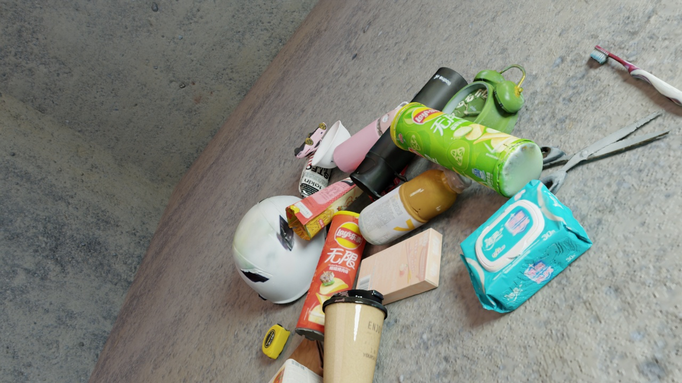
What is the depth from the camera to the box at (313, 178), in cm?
114.6
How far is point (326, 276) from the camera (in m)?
0.776
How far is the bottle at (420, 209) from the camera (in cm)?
73.2
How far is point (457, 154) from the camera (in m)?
0.601
